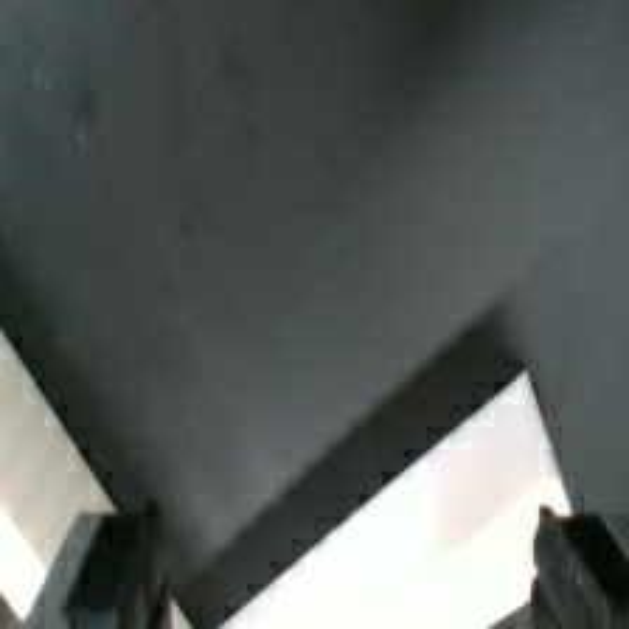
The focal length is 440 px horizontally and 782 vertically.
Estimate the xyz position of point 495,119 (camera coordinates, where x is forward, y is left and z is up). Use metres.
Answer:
(0.128, -0.051, 0.031)

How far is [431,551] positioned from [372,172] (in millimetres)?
85

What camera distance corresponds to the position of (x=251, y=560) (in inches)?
7.29

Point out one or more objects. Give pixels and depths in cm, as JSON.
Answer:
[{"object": "white wedge", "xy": [422, 506], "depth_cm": 16.2}]

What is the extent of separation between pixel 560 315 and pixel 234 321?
0.107 m

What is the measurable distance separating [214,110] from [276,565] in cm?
10.7

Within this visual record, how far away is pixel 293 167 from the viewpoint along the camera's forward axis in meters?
0.137

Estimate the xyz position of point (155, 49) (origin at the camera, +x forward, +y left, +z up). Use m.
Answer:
(0.131, 0.048, 0.043)

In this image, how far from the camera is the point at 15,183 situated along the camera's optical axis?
0.485 ft

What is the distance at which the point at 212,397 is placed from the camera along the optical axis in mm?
164

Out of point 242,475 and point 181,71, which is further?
point 242,475

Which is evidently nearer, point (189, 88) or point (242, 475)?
point (189, 88)

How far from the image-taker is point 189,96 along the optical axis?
0.134 metres

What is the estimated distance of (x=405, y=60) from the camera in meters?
0.126

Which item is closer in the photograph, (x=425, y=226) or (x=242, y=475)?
(x=425, y=226)

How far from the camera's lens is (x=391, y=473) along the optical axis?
16.6 centimetres

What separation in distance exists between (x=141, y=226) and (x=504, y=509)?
0.136 metres

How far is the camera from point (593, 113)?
0.125 m
